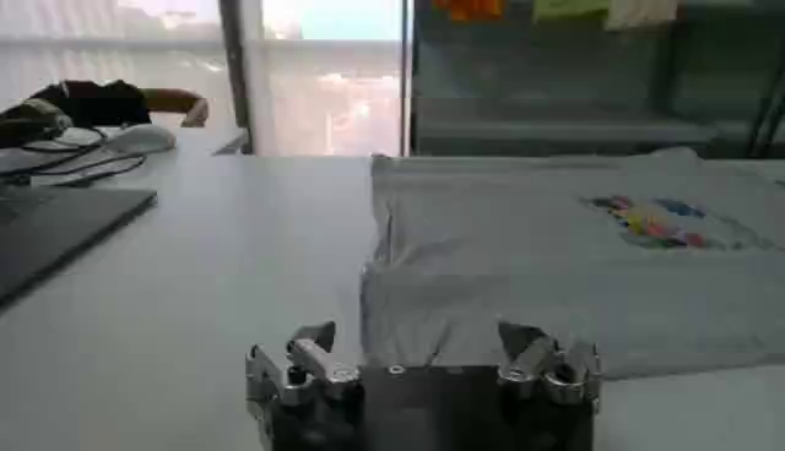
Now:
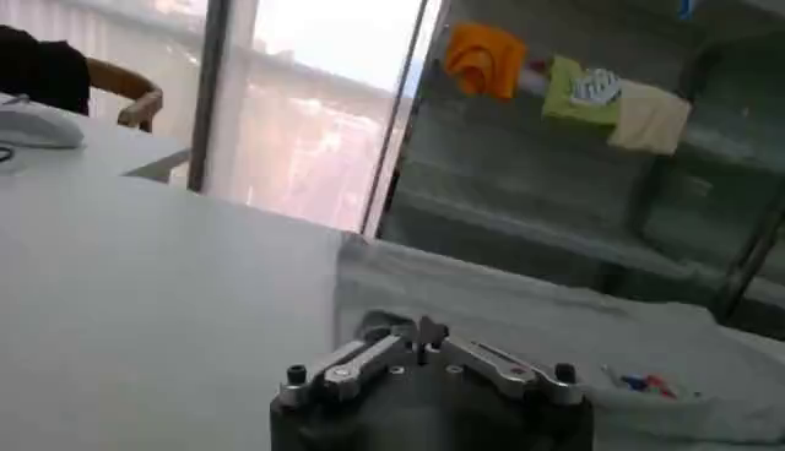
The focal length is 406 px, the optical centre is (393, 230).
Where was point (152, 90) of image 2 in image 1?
[198, 99]
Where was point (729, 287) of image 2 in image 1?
[757, 136]
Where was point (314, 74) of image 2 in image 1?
[324, 45]
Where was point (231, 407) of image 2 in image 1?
[324, 241]
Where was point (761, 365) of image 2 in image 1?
[730, 178]
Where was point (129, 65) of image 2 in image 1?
[170, 84]
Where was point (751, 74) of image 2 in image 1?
out of view
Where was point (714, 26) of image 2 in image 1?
out of view
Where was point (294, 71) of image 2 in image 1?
[307, 48]
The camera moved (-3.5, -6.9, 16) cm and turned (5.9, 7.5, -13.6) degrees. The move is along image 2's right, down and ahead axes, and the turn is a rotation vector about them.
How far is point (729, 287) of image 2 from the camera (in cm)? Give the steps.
Match in image 1: (757, 136)
Lens distortion: small
Without the rotation = (757, 136) rotated by (-5.9, -7.5, 13.6) degrees = (675, 258)
Parallax in x = 675 - 729 = -54 px
Pixels from centre = 675 - 393 = 282 px
Depth = (focal length · move right - pixels from centre · move ahead) / parallax = (406 · (-3.5) - 282 · 16) / (-54) = (-1421 - 4512) / (-54) = -5933 / (-54) = 109.9 cm
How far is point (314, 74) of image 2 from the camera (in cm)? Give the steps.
Match in image 1: (324, 45)
Lens distortion: small
Without the rotation = (324, 45) rotated by (-5.9, -7.5, 13.6) degrees = (313, 73)
Parallax in x = 313 - 314 = -1 px, too small to triangulate
Estimated depth ≈ 149.5 cm
